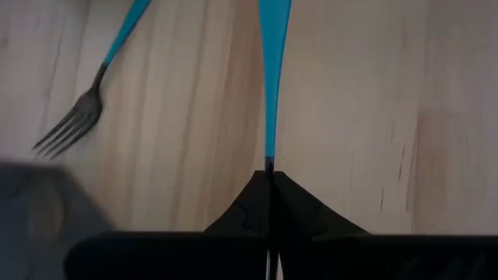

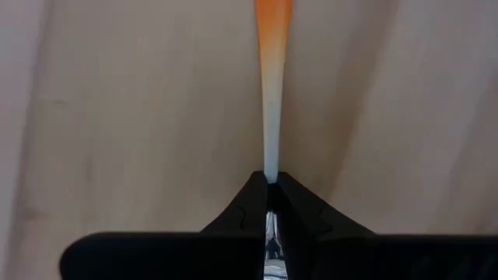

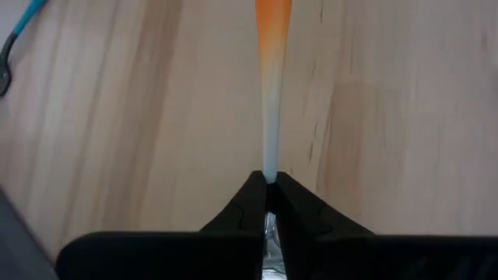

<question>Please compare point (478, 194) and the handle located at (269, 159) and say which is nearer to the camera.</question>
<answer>the handle located at (269, 159)</answer>
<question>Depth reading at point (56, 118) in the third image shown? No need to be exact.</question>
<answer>0.18 meters</answer>
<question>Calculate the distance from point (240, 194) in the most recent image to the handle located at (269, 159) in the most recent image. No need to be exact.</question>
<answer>0.03 meters</answer>
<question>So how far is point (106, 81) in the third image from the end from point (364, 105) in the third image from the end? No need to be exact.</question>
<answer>0.19 meters</answer>
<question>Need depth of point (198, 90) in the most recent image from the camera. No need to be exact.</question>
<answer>0.17 meters</answer>
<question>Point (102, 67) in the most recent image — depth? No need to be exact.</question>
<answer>0.18 meters</answer>
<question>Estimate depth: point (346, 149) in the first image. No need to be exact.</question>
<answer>0.18 meters</answer>
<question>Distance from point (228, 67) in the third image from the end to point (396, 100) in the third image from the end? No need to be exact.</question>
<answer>0.12 meters</answer>
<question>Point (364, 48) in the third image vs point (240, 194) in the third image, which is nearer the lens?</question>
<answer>point (240, 194) in the third image</answer>
